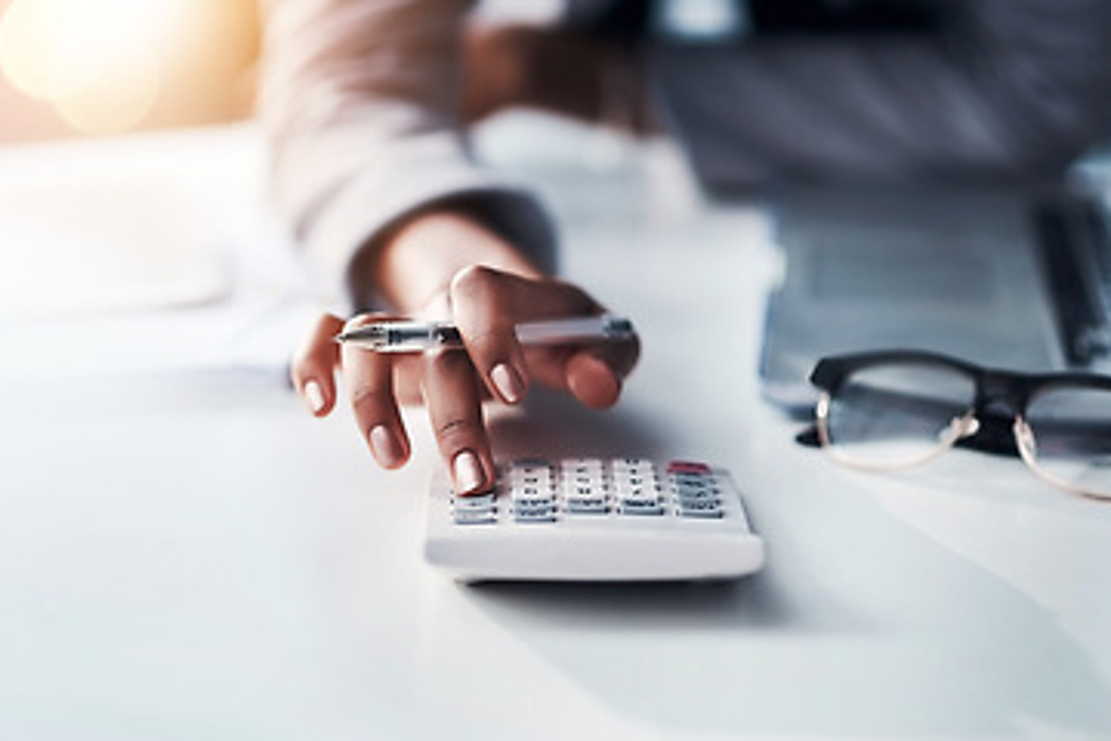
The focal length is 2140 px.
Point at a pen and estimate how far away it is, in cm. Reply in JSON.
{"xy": [452, 334], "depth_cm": 81.1}
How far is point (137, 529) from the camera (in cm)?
77.8
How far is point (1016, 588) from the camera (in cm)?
72.4
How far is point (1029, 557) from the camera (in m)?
0.74
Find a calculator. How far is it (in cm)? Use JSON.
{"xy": [594, 523], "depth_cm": 71.3}
